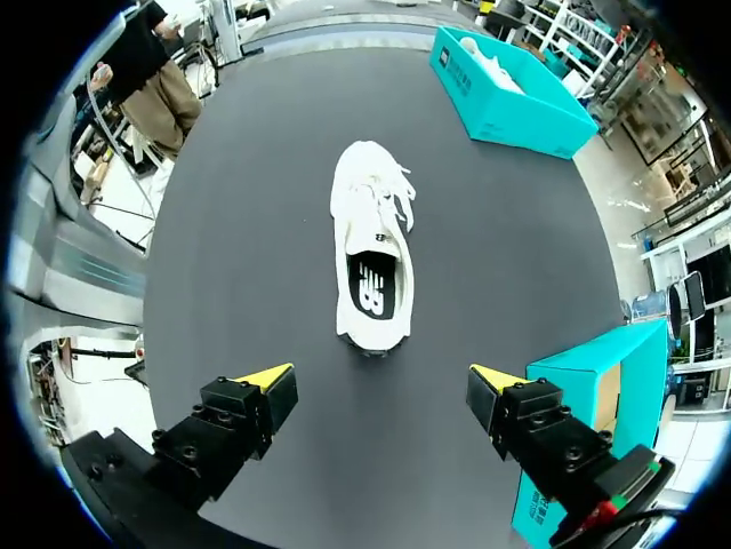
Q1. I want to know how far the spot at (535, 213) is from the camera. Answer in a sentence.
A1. The spot at (535, 213) has a depth from the camera of 36 cm.

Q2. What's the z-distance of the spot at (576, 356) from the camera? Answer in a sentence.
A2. Looking through the camera, the spot at (576, 356) is about 26 cm away.

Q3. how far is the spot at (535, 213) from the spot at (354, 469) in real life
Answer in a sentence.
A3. In the real scene, the spot at (354, 469) and the spot at (535, 213) are separated by 51 cm, point to point.

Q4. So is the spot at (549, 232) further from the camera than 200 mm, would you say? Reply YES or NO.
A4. YES

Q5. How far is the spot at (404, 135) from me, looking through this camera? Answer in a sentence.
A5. Relative to the camera, the spot at (404, 135) sits at a depth of 38 cm.

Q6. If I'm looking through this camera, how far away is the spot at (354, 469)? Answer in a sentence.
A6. The depth of the spot at (354, 469) is 26 cm.

